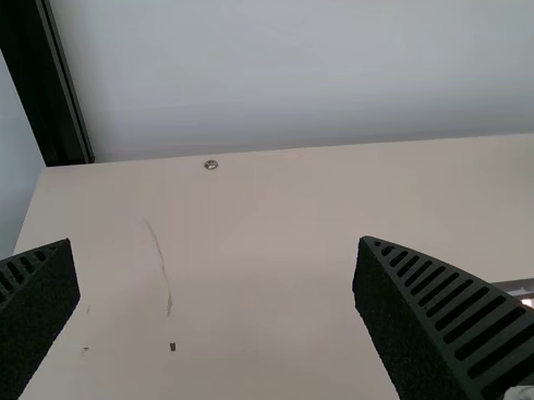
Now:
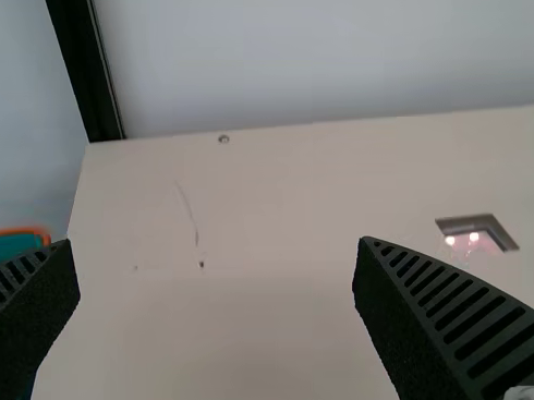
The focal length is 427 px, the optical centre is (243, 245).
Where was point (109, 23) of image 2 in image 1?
[68, 24]
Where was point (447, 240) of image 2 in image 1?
hidden
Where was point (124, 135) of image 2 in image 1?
[90, 158]
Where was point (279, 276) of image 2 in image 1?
[276, 363]
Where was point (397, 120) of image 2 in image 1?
[417, 146]
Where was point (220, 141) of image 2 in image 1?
[206, 167]
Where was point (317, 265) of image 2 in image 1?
[326, 347]
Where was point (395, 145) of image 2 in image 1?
[416, 178]
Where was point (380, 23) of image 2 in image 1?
[400, 30]
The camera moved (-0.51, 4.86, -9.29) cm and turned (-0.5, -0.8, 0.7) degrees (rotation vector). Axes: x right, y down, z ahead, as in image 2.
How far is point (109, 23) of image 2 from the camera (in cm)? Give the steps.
Same point in image 1: (68, 24)
Lens distortion: small
With the camera's turn undone = (68, 24) rotated by (0.5, 0.8, -0.7) degrees = (71, 23)
Parallax in x = 71 - 109 = -38 px
Pixels from centre = 71 - 243 = -172 px
Depth = (focal length * move right - pixels from centre * move ahead) / parallax = (427 * (-0.51) - (-172) * (-9.29)) / (-38) = (-217.77 - 1597.88) / (-38) = -1815.65 / (-38) = 47.8 cm
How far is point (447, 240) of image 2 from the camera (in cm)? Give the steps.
Same point in image 1: hidden, so can't triangulate
Depth ~ 40.1 cm
